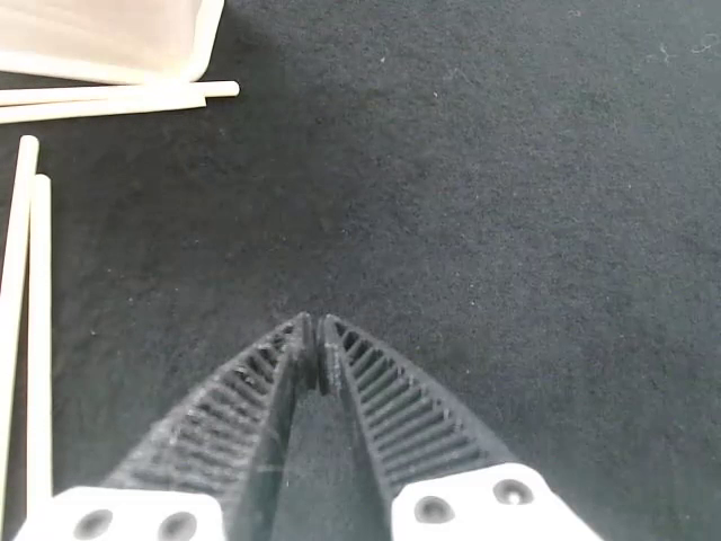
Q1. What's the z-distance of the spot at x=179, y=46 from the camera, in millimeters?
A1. 217 mm.

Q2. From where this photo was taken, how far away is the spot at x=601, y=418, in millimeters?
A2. 172 mm.

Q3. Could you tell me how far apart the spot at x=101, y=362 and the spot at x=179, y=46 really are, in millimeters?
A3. 134 mm.

